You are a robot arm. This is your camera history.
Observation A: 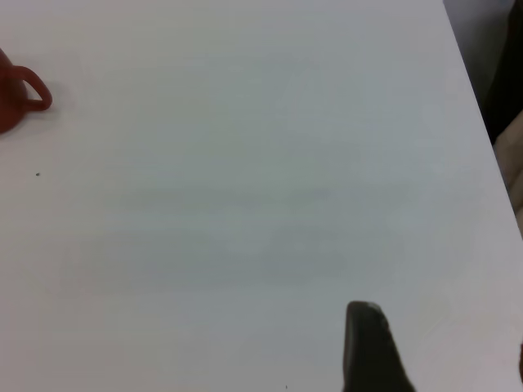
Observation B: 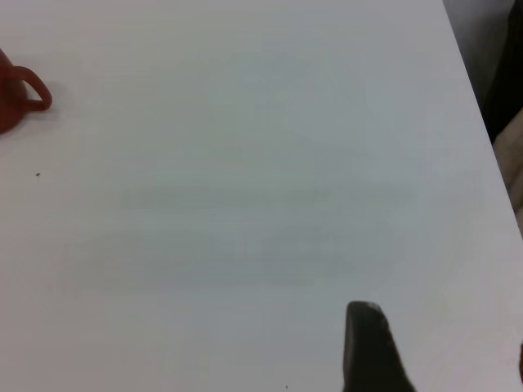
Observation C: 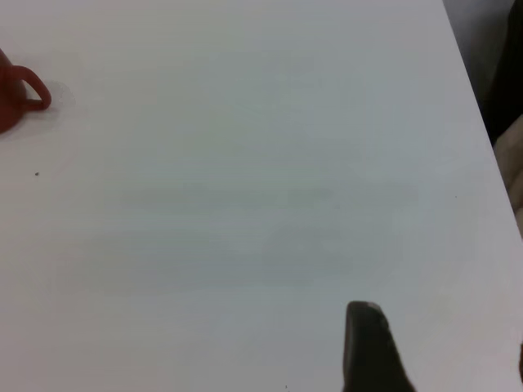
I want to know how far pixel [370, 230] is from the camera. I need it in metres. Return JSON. {"value_m": 0.479}
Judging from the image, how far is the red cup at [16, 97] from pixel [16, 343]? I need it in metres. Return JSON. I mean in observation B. {"value_m": 0.249}
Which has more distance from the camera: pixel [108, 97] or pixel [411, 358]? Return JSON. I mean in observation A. {"value": "pixel [108, 97]"}
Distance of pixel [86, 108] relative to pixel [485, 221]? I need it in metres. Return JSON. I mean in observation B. {"value_m": 0.437}
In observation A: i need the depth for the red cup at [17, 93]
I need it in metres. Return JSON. {"value_m": 0.518}
